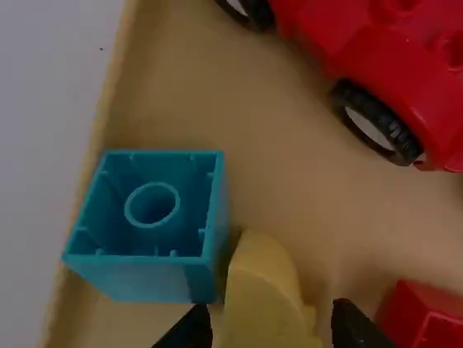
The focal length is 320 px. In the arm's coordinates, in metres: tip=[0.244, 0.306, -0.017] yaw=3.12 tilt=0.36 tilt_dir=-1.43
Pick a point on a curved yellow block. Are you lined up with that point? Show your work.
Curved yellow block: pixel (257, 334)
Where the gripper would land: (272, 318)
Offset right in the picture ≈ -0.002 m
Offset up in the picture ≈ 0.006 m, after correcting for the viewing angle (in raw pixels, the point is below the landing spot)
Picture right, in the arm's axes = (cos(yaw), sin(yaw)) = (cos(3.12), sin(3.12)) = (-1.000, 0.022)
Picture up, in the arm's axes = (-sin(yaw), cos(yaw)) = (-0.022, -1.000)
Move = offset right · picture right + offset up · picture up = -0.002 · (-1.000, 0.022) + 0.006 · (-0.022, -1.000) = (0.002, -0.006) m
Goal = tip + move = (0.244, 0.306) + (0.002, -0.006) = (0.246, 0.300) m
Distance to move = √(0.002² + (-0.006)²) = 0.006 m
Lined up (within 0.02 m)? 0.006 < 0.02, so yes
